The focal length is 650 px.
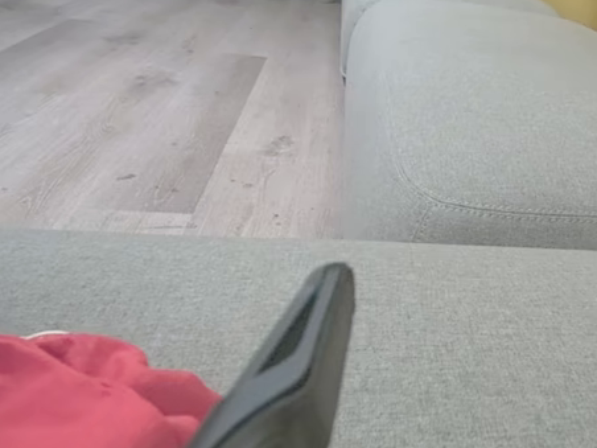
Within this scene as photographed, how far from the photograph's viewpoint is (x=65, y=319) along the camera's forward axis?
30.9 centimetres

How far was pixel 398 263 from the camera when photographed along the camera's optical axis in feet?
1.180

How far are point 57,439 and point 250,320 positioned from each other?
12.3 centimetres

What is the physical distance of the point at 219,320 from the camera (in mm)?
303

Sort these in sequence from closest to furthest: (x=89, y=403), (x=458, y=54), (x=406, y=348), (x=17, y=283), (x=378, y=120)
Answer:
(x=89, y=403) < (x=406, y=348) < (x=17, y=283) < (x=378, y=120) < (x=458, y=54)

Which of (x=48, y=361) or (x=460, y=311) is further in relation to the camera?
(x=460, y=311)

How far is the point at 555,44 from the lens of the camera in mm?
1021

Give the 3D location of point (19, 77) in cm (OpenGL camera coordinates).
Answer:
(-70.5, 38.3, -193.4)

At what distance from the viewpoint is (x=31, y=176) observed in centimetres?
136.2

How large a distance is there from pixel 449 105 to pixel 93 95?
131.3cm

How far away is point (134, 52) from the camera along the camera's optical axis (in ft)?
7.340

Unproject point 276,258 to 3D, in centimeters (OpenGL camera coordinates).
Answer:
(-1.0, -1.9, -36.2)

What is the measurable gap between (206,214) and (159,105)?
2.149ft

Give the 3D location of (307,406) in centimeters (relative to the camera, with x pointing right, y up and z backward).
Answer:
(0.1, -2.1, -7.7)

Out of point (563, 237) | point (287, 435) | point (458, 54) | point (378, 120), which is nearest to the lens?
point (287, 435)

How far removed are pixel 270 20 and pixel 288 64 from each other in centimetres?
74.5

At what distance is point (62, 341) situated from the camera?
235 mm

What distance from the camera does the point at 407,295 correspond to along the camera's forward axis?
320mm

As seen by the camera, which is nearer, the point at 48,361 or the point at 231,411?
the point at 231,411

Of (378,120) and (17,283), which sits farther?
(378,120)

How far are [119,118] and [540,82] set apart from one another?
115.2 centimetres

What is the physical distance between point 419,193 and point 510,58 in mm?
416

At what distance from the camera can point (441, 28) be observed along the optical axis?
1.056 meters
